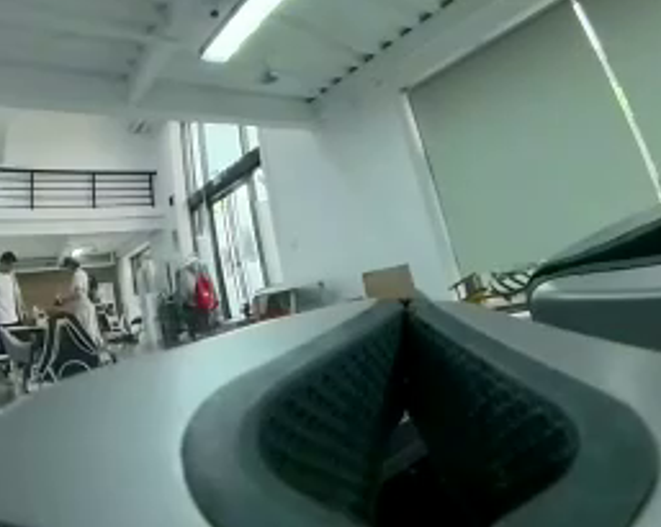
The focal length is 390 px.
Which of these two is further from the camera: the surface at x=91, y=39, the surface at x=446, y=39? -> surface at x=446, y=39
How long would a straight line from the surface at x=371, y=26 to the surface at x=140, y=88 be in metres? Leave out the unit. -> 2.11
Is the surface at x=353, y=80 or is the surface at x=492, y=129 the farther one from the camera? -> surface at x=353, y=80
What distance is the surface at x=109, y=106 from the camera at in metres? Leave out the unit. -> 3.05
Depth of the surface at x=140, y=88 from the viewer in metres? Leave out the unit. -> 2.94
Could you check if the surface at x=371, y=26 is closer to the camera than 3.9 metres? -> yes
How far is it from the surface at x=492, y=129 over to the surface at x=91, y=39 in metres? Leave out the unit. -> 3.34
